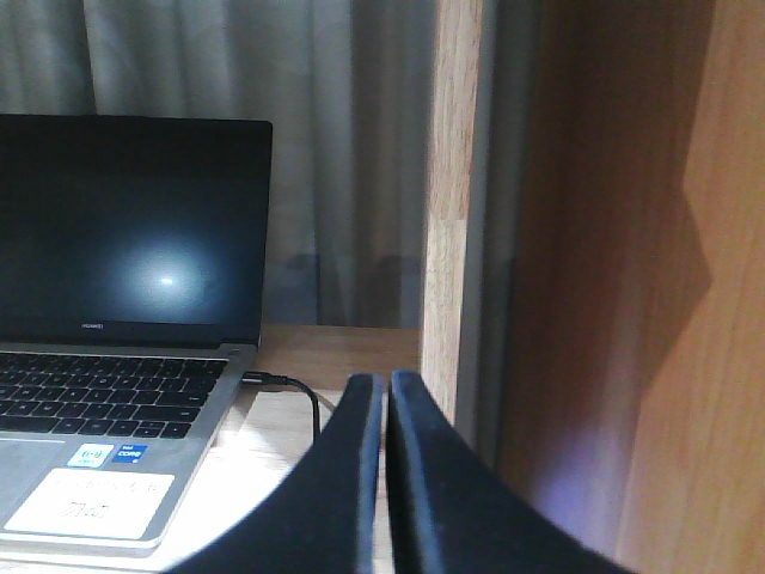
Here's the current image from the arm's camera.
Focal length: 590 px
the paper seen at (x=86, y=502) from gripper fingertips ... 314 millimetres.
